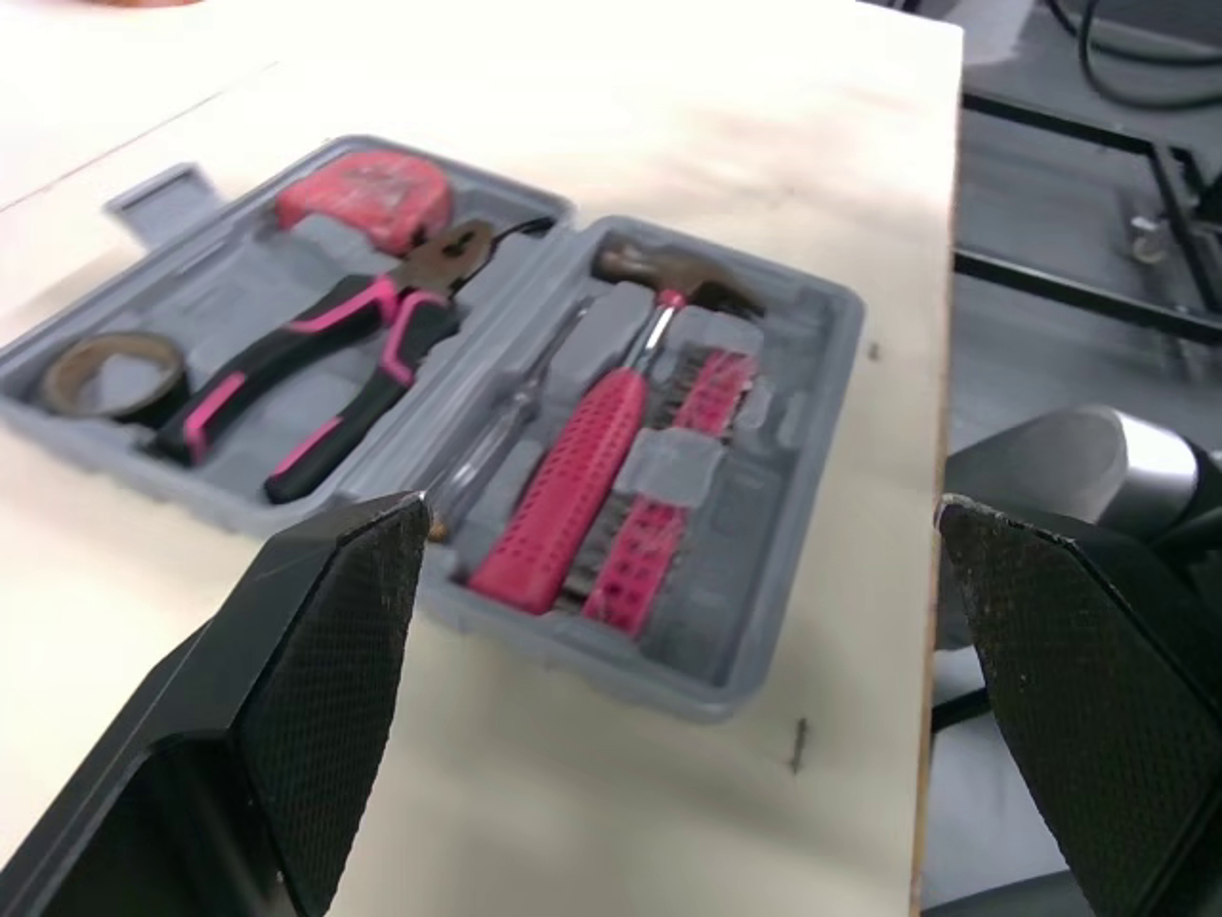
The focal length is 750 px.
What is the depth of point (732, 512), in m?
0.231
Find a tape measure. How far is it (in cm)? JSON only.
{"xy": [361, 191], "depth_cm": 31.0}
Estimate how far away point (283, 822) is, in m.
0.061
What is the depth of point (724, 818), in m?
0.178
